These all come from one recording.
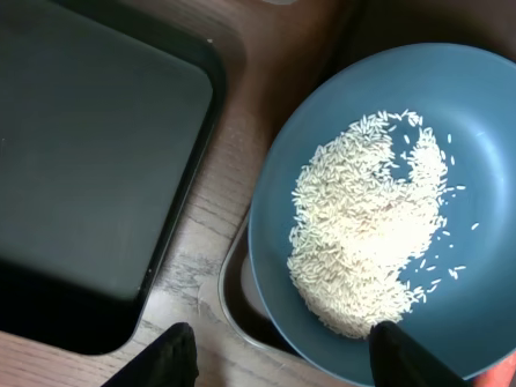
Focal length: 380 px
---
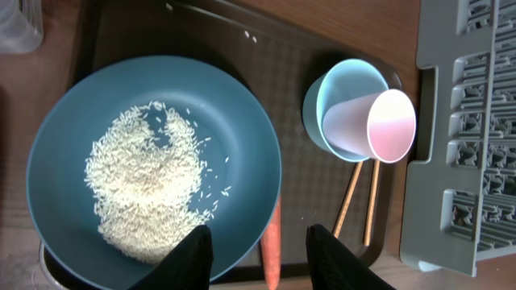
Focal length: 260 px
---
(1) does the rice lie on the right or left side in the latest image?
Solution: left
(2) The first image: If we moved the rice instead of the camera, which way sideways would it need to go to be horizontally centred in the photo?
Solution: left
